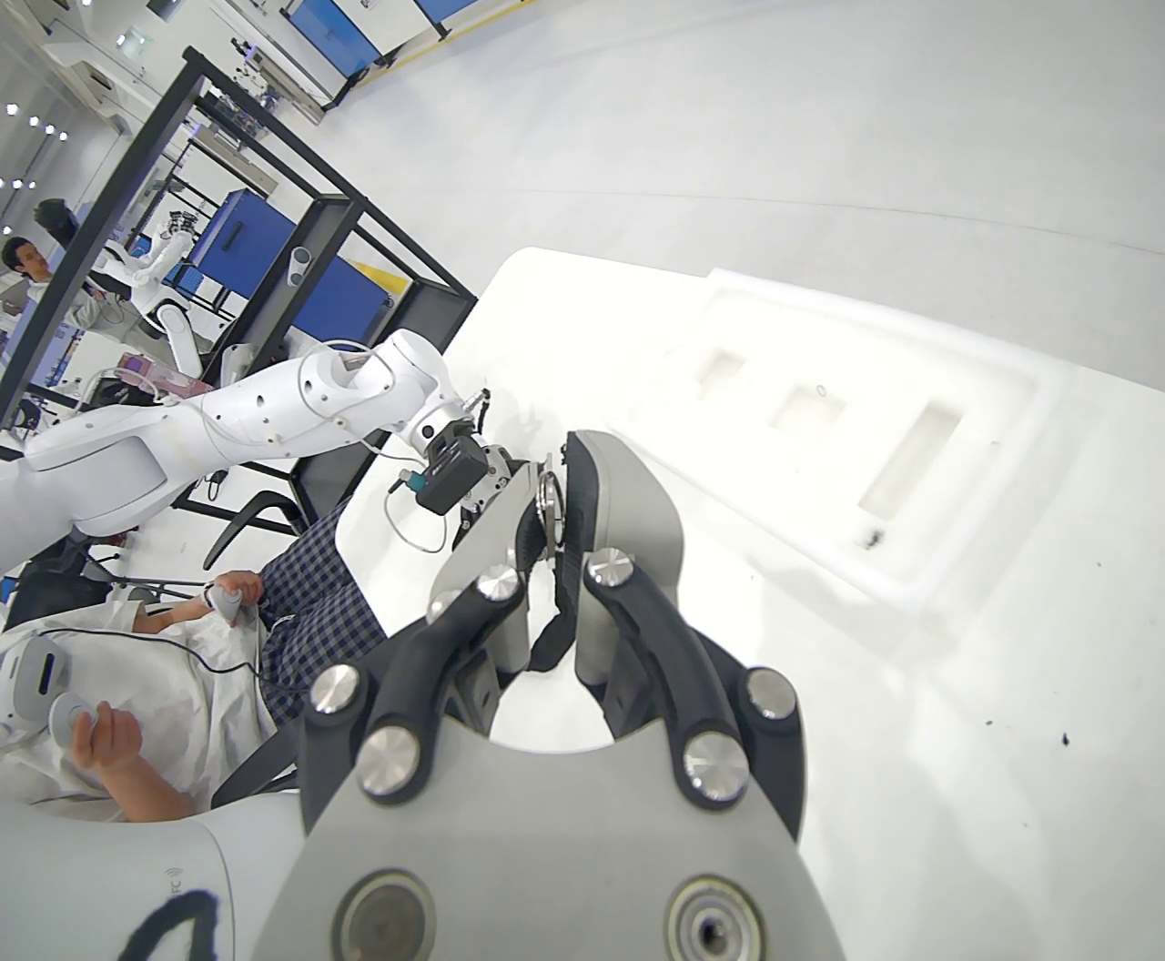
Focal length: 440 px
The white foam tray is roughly 211 millimeters across.
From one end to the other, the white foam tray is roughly 302 millimeters.
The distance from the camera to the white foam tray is 333 millimeters.
